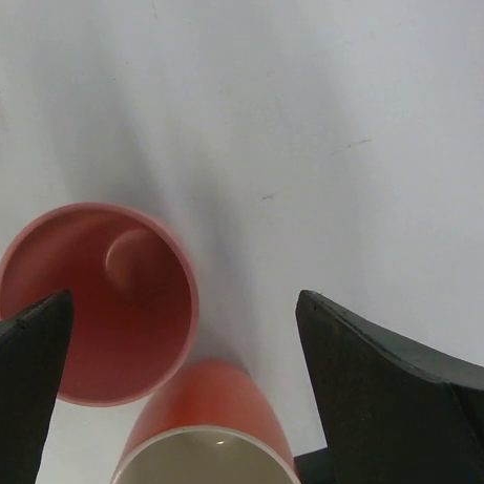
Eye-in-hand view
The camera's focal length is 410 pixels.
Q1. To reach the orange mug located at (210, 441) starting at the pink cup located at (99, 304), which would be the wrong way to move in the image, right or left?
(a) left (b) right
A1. (a)

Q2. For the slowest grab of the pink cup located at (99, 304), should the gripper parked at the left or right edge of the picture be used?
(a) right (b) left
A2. (a)

